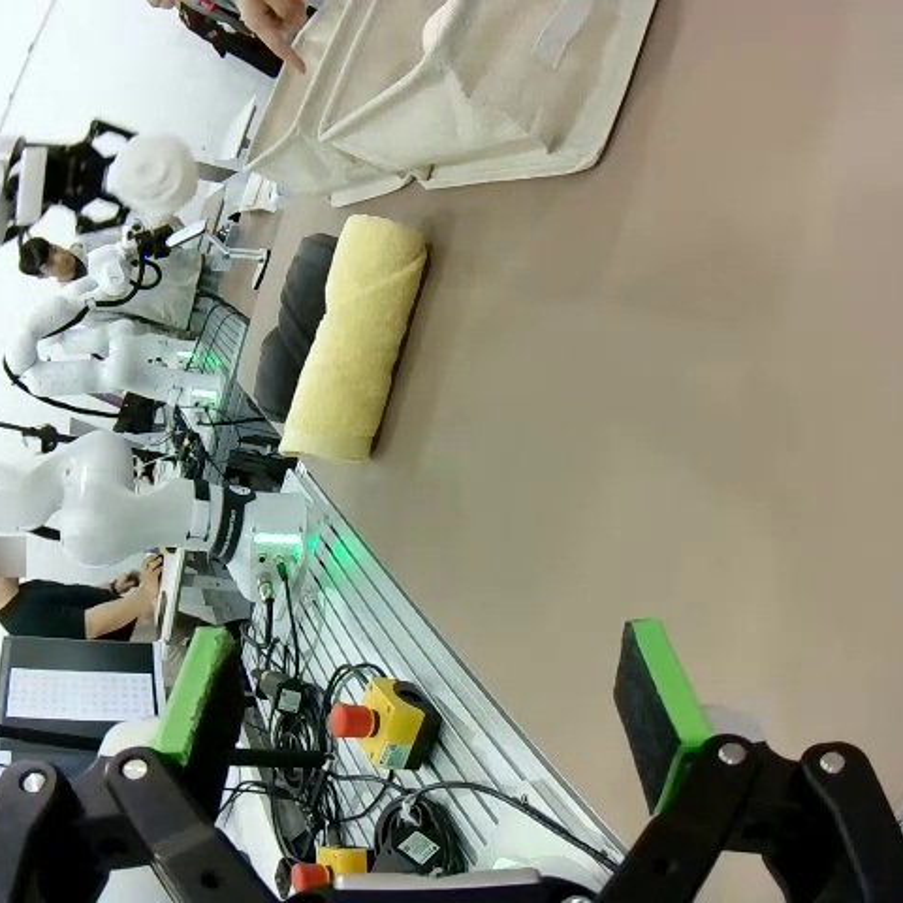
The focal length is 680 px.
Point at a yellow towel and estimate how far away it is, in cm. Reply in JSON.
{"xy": [352, 333], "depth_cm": 55.8}
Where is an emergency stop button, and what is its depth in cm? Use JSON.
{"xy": [364, 721], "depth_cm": 66.7}
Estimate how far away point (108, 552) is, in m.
0.923
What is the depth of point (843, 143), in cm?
24.8
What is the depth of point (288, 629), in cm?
111.2
